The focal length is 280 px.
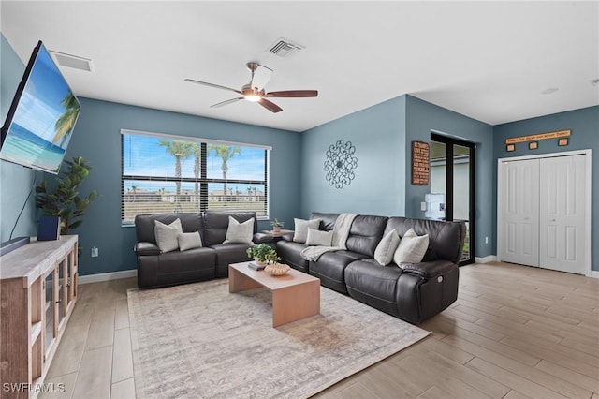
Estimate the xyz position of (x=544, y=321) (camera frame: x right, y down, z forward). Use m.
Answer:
(2.54, 1.27, 2.88)

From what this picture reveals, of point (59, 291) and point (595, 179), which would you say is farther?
point (595, 179)

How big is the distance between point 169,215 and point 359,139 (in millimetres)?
3397

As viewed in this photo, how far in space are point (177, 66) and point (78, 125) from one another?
2.17m

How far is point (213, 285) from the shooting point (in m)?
3.92

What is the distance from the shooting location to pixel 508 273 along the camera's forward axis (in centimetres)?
469

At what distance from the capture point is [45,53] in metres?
2.06

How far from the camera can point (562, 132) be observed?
4.79 metres

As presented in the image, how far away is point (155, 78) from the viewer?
3428 millimetres

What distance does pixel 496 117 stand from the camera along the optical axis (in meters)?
5.19

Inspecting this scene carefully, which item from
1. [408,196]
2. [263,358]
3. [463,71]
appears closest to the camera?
[263,358]

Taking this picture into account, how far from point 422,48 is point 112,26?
2.85 metres

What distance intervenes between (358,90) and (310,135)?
2.25 metres

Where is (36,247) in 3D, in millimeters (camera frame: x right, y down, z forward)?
(-2301, 421, 2430)

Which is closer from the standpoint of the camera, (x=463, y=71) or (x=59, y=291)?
(x=59, y=291)

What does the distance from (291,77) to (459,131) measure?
337 centimetres

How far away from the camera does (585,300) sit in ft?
11.5

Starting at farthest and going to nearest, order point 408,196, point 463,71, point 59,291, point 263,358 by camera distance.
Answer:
point 408,196
point 463,71
point 59,291
point 263,358

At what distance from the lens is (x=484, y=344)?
2.43 m

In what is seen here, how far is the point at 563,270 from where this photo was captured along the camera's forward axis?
15.8ft

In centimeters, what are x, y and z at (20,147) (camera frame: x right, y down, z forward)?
(-216, -40, 215)

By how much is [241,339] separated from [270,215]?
11.8 feet

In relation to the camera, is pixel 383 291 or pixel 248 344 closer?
pixel 248 344
